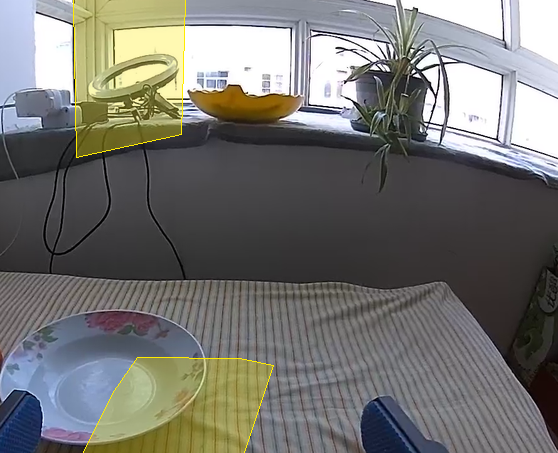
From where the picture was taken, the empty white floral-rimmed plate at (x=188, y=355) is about 31.7 centimeters away.
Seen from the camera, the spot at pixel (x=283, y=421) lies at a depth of 28.5 centimeters.
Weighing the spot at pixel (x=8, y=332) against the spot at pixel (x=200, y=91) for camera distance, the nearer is the spot at pixel (x=8, y=332).
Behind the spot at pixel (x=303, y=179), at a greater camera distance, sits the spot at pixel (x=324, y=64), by 69.7 centimeters.
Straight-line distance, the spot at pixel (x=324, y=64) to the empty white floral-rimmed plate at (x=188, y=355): 124.6 centimeters.
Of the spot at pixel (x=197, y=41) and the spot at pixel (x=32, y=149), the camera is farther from the spot at pixel (x=197, y=41).
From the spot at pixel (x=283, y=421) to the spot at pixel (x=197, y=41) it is 129.6 centimeters.
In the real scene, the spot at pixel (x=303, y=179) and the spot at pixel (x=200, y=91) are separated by 21.4 centimeters, point to point.
